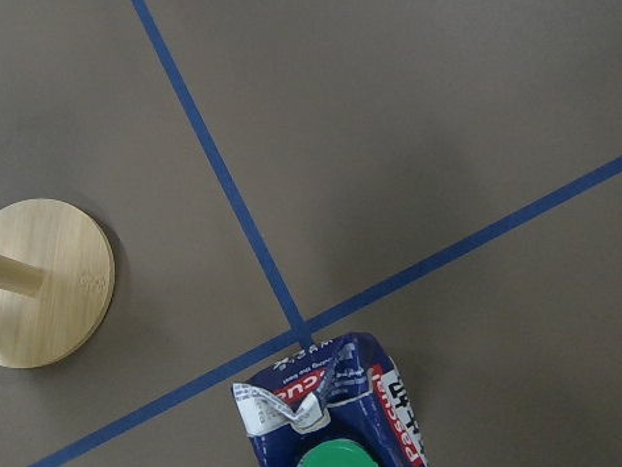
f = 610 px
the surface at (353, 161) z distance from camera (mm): 464
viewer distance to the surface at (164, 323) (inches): 17.8
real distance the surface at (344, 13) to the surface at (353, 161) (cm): 12.8
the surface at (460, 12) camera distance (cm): 48.3
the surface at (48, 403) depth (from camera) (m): 0.446
